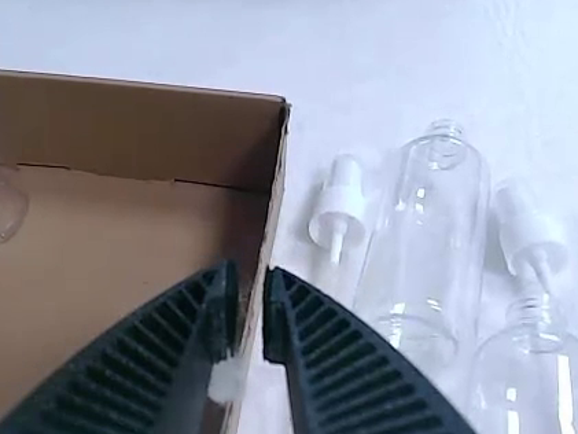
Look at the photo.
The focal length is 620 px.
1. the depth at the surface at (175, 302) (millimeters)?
Along the camera's viewing axis, the surface at (175, 302) is 123 millimeters out.
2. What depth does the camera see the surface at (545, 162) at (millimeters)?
The distance from the camera to the surface at (545, 162) is 303 millimeters.
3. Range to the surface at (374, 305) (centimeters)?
The camera is separated from the surface at (374, 305) by 24.5 centimeters.
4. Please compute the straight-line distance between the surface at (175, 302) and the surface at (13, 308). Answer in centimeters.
Taking depth into account, the surface at (175, 302) and the surface at (13, 308) are 14.5 centimeters apart.
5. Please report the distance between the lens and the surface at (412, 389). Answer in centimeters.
The surface at (412, 389) appears at a camera distance of 9.8 centimeters.
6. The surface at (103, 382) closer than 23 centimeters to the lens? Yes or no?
Yes.
